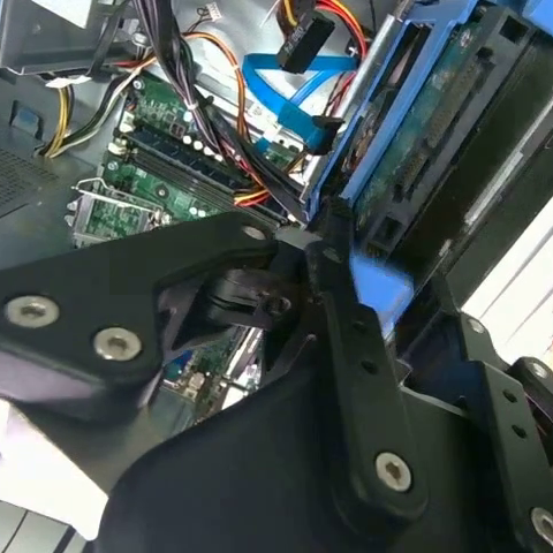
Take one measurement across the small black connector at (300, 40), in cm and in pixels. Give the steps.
True size ≈ 1.2 cm
Edge pixels: (291, 34), (317, 52)
Size in pixels = √((317 − 291)² + (52 − 34)²) = 32 px
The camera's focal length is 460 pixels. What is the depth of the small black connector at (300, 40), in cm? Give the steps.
Distance from the camera = focal length × true size ÷ size in pixels = 460 × 1.2 ÷ 32 = 17.2 cm
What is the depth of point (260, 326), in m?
0.11
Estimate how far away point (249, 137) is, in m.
0.32
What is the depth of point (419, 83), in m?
0.13
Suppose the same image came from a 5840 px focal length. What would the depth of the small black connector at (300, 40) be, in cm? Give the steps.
Distance from the camera = focal length × true size ÷ size in pixels = 5840 × 1.2 ÷ 32 = 219.0 cm
